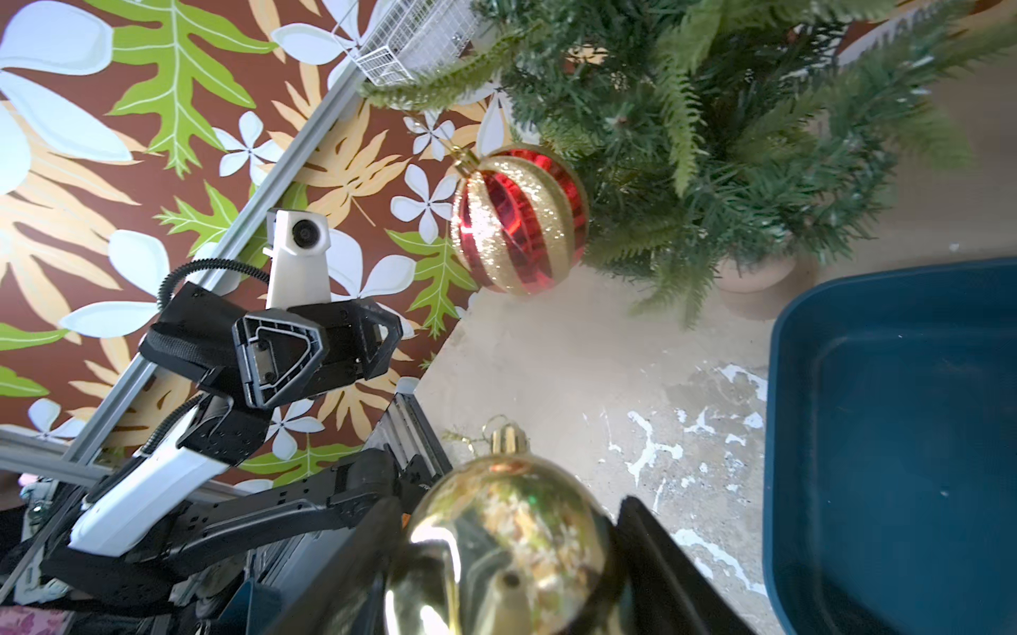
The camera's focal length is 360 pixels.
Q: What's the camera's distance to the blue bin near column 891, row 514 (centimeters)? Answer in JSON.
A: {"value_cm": 24.0}
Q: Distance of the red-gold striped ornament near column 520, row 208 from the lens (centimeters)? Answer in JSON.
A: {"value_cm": 16.5}
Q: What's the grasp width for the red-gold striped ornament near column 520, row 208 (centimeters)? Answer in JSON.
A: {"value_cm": 6.8}
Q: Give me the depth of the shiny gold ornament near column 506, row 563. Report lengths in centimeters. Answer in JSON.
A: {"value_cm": 6.9}
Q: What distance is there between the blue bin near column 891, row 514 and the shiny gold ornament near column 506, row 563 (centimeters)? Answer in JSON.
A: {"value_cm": 32.1}
